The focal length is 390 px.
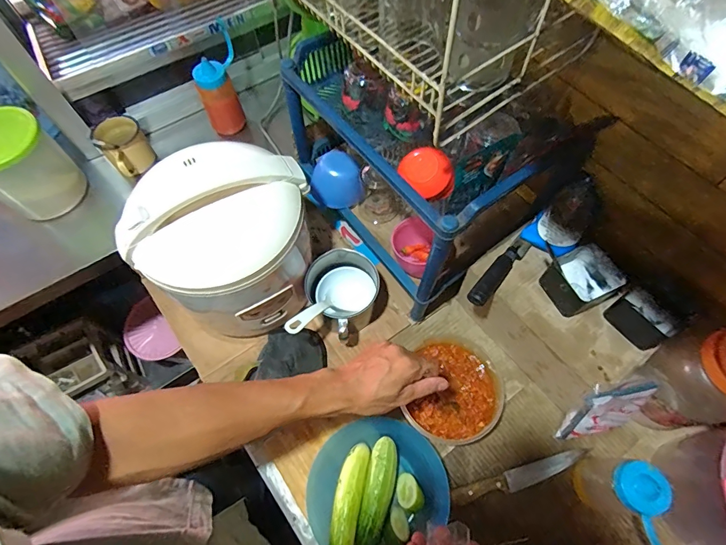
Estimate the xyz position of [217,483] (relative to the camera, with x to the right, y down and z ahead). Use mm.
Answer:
(-250, 363, 674)

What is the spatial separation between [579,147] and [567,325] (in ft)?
0.86

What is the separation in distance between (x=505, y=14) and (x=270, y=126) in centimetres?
54.5

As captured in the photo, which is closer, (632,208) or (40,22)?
(632,208)

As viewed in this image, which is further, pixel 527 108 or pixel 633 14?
pixel 527 108

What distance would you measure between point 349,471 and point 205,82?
71.4 centimetres

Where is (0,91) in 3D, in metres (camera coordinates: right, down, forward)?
(-0.666, -0.332, 0.720)

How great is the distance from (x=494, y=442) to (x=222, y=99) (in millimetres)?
792

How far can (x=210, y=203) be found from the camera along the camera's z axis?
1.782 feet

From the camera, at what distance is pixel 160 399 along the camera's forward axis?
14.43 inches

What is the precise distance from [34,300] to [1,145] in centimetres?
26.0

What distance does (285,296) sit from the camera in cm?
62.5

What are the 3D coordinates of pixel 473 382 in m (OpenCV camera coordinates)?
(0.173, 0.172, 0.614)

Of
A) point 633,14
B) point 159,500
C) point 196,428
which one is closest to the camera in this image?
point 633,14

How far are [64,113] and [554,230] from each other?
963mm

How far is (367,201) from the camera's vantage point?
735 mm

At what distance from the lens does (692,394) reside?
20.88 inches

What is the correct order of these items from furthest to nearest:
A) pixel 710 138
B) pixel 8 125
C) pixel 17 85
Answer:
pixel 17 85 > pixel 8 125 > pixel 710 138

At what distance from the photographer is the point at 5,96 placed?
73.0 centimetres

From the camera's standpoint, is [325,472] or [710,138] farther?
[325,472]

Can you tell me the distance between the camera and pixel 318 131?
2.524 feet

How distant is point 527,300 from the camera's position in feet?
1.95

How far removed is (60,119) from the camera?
0.82 meters
